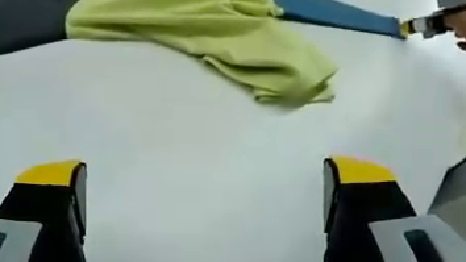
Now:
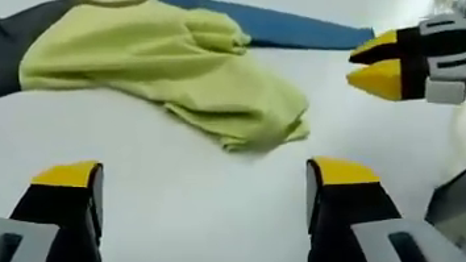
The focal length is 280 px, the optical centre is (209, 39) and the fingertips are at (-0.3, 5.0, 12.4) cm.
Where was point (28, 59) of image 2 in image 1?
[74, 13]
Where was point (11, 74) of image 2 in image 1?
[57, 24]
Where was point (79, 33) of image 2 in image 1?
out of view
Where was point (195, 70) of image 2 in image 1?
[234, 30]
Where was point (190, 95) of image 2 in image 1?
[228, 51]
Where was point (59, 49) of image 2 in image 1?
[104, 6]
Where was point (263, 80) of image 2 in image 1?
[297, 43]
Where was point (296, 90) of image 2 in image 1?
[326, 55]
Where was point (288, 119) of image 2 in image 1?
[317, 79]
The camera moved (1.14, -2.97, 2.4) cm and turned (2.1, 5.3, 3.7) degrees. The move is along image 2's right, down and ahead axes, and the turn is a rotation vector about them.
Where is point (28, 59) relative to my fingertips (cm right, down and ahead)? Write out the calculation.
Same point in image 1: (74, 13)
Lens distortion: too large to triangulate
Depth: about 24.8 cm
Right of the camera: about -18.9 cm
Down from the camera: about 2.2 cm
Offset = (right, down, depth) - fingertips = (-18.9, 2.2, 24.8) - (-0.3, 5.0, 12.4) = (-18.6, -2.8, 12.4) cm
Between the fingers? no
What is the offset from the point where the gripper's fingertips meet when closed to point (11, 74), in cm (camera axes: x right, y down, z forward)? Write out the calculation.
Same point in image 1: (57, 24)
Lens distortion: too large to triangulate
Depth: about 22.9 cm
Right of the camera: about -19.9 cm
Down from the camera: about 3.6 cm
Offset = (right, down, depth) - fingertips = (-19.9, 3.6, 22.9) - (-0.3, 5.0, 12.4) = (-19.6, -1.4, 10.5) cm
Between the fingers? no
